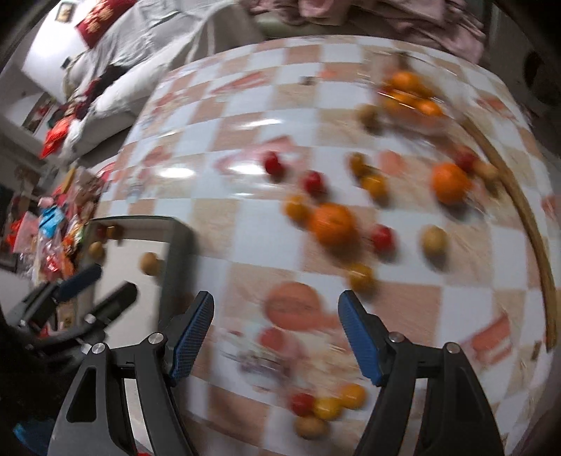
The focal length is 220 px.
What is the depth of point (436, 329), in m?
0.131
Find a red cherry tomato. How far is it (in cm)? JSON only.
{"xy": [302, 401], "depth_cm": 13.4}
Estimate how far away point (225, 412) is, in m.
0.160
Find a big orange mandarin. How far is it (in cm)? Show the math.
Position in the image: (332, 222)
Edges: (319, 206), (347, 243)
Apparent size = sqrt((347 - 319)**2 + (243 - 206)**2) = 46 px
Real size ~ 3.4 cm
Depth = focal length * real size / apparent size = 220 * 3.4 / 46 = 16.3 cm
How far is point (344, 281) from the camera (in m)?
0.167
